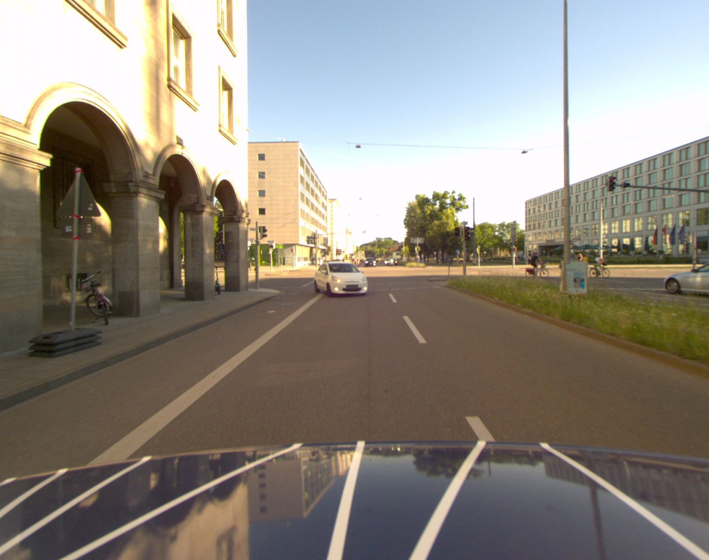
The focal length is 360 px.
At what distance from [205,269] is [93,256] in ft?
11.7

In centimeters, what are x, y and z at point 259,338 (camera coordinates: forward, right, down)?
(793, -209, 126)

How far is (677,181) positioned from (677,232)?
46.0ft

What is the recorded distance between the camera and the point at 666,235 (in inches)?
2556

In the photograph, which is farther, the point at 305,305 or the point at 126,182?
the point at 305,305

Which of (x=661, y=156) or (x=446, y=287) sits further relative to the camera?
(x=661, y=156)

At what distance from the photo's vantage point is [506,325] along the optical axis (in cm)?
818

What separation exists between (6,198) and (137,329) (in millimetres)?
3578

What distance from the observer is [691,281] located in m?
13.5

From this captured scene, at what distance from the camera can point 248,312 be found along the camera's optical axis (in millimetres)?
11733

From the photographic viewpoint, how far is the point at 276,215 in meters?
65.0

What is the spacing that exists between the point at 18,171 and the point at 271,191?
61384mm

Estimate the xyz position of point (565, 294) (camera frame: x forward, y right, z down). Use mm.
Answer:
(9239, 5523, 377)

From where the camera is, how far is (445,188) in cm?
7719

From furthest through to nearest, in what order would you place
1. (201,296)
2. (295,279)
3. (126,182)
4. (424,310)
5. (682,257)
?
(682,257)
(295,279)
(201,296)
(424,310)
(126,182)

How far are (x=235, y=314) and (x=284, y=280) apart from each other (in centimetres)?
1525

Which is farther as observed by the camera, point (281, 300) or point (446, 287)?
point (446, 287)

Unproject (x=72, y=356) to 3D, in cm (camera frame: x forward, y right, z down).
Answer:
(591, -455, 122)

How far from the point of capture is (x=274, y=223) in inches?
2566

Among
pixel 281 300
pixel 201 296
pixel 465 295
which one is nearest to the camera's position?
pixel 201 296

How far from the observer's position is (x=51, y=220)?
594cm

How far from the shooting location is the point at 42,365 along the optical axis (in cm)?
549

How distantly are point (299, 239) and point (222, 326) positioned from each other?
5662 cm
